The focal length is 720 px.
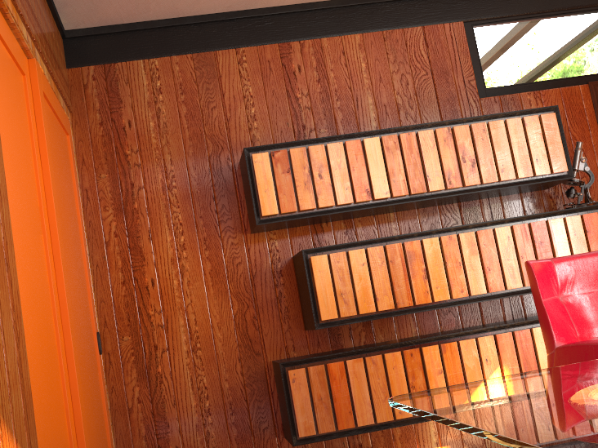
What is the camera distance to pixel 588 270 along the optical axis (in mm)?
2901

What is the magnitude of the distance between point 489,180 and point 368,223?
656 mm

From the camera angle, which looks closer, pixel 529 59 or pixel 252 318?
pixel 252 318

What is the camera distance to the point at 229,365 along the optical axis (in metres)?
3.67

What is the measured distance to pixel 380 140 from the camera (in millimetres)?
3671

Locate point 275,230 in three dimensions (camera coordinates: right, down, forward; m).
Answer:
(-0.12, 0.03, 3.81)

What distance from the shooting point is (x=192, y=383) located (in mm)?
3629

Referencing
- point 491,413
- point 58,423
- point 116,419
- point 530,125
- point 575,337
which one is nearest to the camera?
point 491,413

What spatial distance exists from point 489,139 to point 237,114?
1.32m

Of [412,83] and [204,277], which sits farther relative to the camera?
[412,83]

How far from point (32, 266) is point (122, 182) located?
142 cm

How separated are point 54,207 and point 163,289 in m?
1.03

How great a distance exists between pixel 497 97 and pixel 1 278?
315 centimetres

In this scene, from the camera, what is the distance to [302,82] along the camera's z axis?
13.0ft

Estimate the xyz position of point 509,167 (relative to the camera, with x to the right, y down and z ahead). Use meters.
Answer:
(1.06, -0.28, 3.72)

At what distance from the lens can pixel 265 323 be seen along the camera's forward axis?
12.2ft

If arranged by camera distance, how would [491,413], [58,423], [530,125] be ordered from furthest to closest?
[530,125], [58,423], [491,413]

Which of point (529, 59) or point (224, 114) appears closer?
point (224, 114)

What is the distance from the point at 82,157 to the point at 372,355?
179 centimetres

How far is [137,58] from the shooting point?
384cm

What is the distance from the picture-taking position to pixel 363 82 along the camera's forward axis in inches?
158

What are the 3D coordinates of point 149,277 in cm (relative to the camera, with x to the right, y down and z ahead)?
(-77, 27, 368)

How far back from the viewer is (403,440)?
12.3 ft
